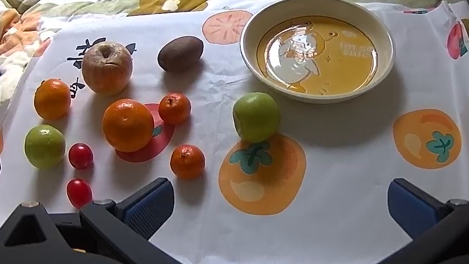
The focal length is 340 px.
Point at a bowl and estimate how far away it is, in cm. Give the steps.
Location: (319, 50)
Edge pixels: (240, 44), (394, 55)
Size in the image = √((394 − 240)² + (55 − 44)²) = 154 px
Real size ≈ 20.1 cm
Distance from the camera = focal length × real size ÷ size in the image = 340 × 20.1 ÷ 154 = 44.4 cm
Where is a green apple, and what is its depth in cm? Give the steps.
Location: (257, 115)
Edge pixels: (251, 92), (262, 141)
Size in the image = √((262 − 251)² + (141 − 92)²) = 50 px
Real size ≈ 5.3 cm
Distance from the camera = focal length × real size ÷ size in the image = 340 × 5.3 ÷ 50 = 36.0 cm
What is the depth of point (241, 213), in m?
0.32
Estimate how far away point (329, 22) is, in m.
0.49
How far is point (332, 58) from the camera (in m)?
0.45
